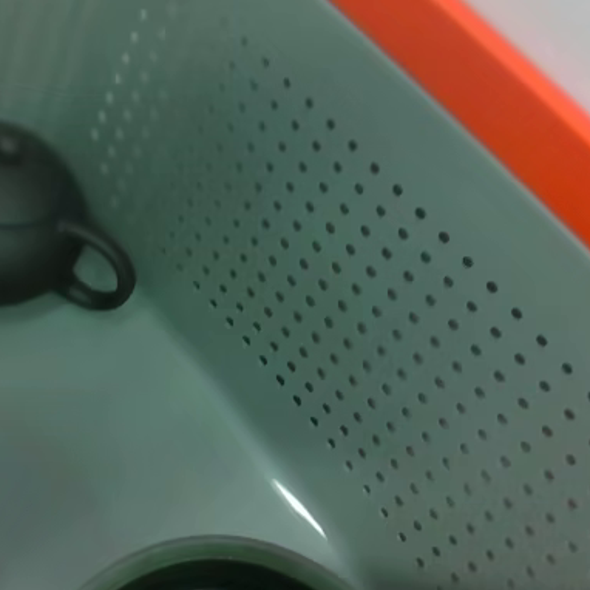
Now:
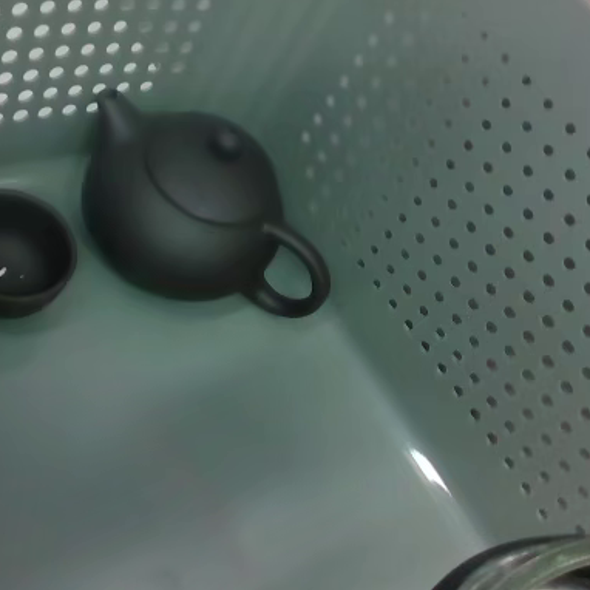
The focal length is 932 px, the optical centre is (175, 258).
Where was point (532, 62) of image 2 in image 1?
[268, 44]
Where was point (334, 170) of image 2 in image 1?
[125, 163]
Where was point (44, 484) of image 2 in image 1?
out of view
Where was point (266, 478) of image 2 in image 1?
[84, 467]
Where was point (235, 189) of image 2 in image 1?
[25, 192]
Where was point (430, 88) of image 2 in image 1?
[190, 77]
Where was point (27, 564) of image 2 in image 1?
out of view
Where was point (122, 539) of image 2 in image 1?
out of view
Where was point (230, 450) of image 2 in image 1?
[46, 445]
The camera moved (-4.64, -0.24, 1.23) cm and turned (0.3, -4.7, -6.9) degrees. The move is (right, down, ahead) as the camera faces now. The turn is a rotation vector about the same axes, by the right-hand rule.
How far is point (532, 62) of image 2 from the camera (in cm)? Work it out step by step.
In image 1: (268, 44)
Lens distortion: small
Corrected for the turn = (268, 44) rotated by (-0.3, 4.7, 6.9) degrees = (371, 64)
Shift in x = 371 - 532 = -161 px
Pixels from centre = 371 - 175 = 196 px
Depth = (focal length * move right - pixels from centre * move ahead) / shift = (932 * (-4.64) - 196 * 1.23) / (-161) = (-4324.48 - 241.08) / (-161) = -4565.56 / (-161) = 28.4 cm
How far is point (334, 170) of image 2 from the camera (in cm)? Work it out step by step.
In image 1: (125, 163)
Lens distortion: small
Corrected for the turn = (125, 163) rotated by (-0.3, 4.7, 6.9) degrees = (213, 167)
Shift in x = 213 - 334 = -121 px
Pixels from centre = 213 - 175 = 38 px
Depth = (focal length * move right - pixels from centre * move ahead) / shift = (932 * (-4.64) - 38 * 1.23) / (-121) = (-4324.48 - 46.74) / (-121) = -4371.22 / (-121) = 36.1 cm
